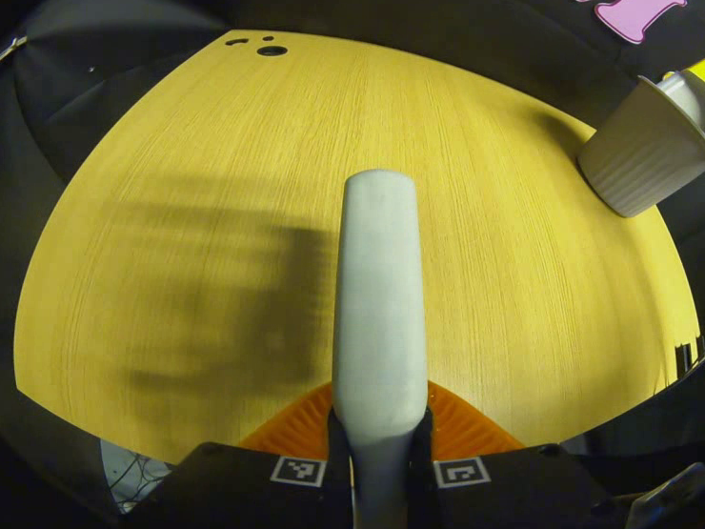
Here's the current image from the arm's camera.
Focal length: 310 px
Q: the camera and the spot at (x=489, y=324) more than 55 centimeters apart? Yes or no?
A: No.
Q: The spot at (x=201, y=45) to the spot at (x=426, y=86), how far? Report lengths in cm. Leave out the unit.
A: 48.2
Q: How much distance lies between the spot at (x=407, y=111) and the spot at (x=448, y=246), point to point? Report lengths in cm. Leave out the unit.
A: 25.3
